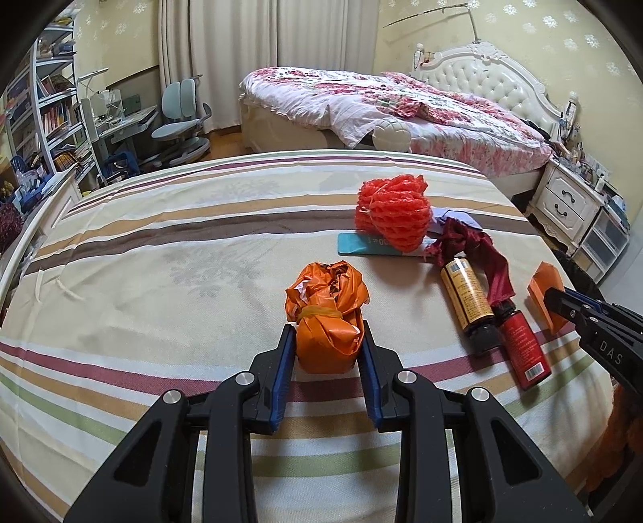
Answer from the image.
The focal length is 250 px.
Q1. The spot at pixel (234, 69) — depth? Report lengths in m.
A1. 1.766

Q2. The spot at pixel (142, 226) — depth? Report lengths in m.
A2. 0.211

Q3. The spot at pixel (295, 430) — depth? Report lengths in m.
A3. 0.104

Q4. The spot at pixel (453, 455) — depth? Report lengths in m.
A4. 0.083

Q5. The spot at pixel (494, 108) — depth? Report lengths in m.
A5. 1.204

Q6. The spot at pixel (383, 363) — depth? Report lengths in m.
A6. 0.085

